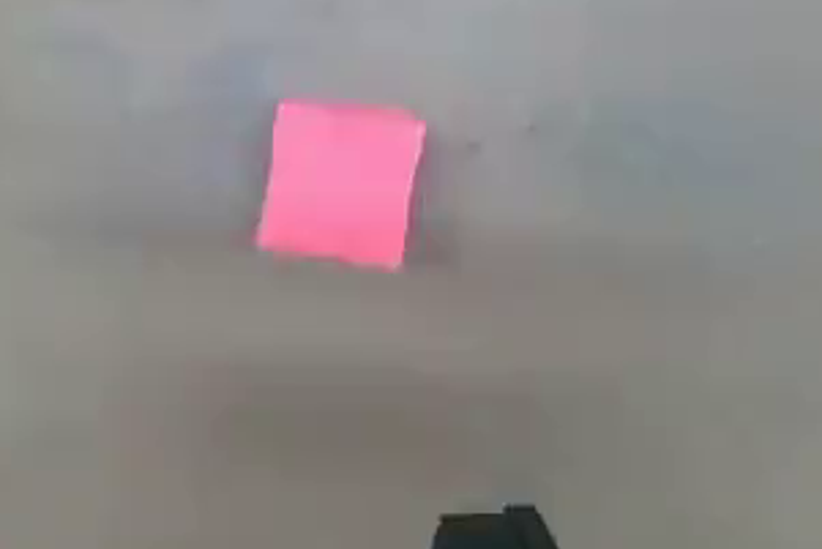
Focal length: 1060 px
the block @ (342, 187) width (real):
60 mm
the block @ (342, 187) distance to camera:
424 mm
